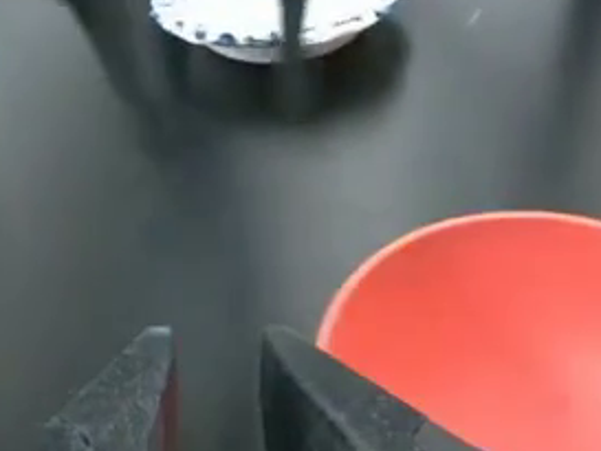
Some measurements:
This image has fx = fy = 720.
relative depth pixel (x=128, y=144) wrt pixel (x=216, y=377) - 4.6 inches
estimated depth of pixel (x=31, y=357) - 13.4 inches
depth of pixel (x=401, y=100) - 18.5 inches
